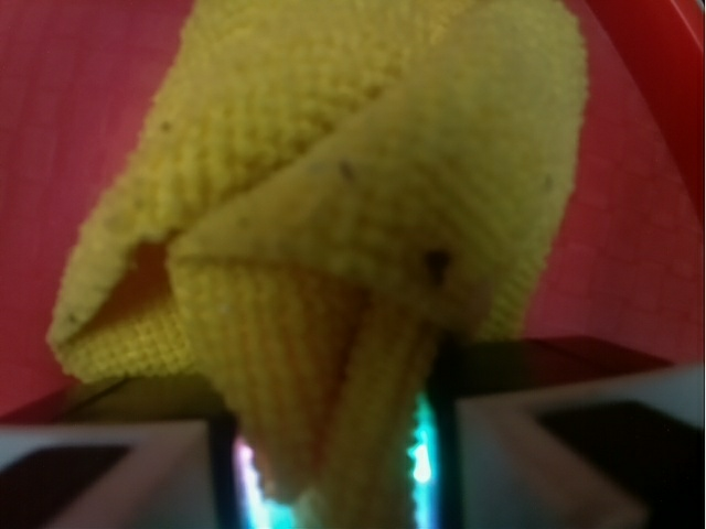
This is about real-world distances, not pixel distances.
So how far is the point at (632, 261) from the point at (125, 35)?
roughly 102mm
depth from camera for the point at (690, 280)
The point at (690, 280) sits about 69mm away.
Roughly how far is the point at (584, 279) from the point at (599, 147) in the actual scene?
The distance is about 26mm.
Length of the straight line joining the point at (690, 280) and the point at (597, 62)?
They're about 49mm apart.
depth from camera for the point at (599, 147)
The point at (599, 147) sits about 66mm away.
